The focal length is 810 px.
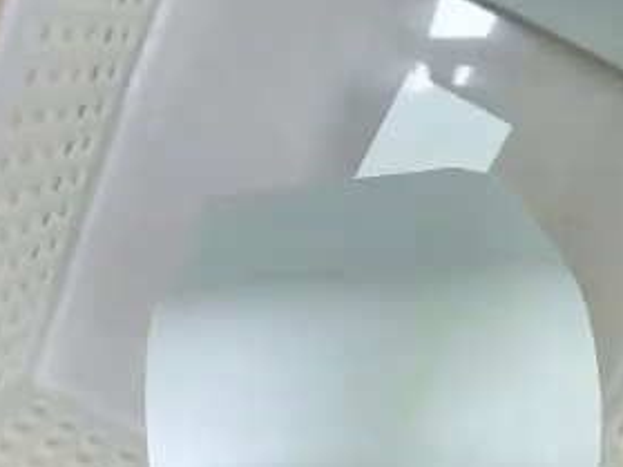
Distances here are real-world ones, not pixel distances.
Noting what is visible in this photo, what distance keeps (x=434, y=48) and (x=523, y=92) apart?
30mm

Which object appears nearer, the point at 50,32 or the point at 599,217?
the point at 50,32

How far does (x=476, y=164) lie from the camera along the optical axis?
24.7 cm

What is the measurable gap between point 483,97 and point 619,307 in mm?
81

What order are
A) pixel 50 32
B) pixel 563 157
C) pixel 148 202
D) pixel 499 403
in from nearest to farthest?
1. pixel 499 403
2. pixel 50 32
3. pixel 563 157
4. pixel 148 202

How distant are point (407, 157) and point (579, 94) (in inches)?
2.24

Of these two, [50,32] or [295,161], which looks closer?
[50,32]

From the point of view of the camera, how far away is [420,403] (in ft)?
0.248

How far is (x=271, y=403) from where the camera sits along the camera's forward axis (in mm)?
77

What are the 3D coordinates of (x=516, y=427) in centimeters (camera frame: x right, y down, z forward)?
(2.0, 1.9, 7.5)

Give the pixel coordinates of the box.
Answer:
[97,199]

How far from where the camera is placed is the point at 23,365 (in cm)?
27.1

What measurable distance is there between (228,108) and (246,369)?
18.5 cm

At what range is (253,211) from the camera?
0.106 metres

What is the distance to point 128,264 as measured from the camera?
0.272 m

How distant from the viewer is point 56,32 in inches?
7.78

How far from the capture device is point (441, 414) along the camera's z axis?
7.5cm

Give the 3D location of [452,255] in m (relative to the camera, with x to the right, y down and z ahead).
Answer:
(0.015, 0.002, 0.087)
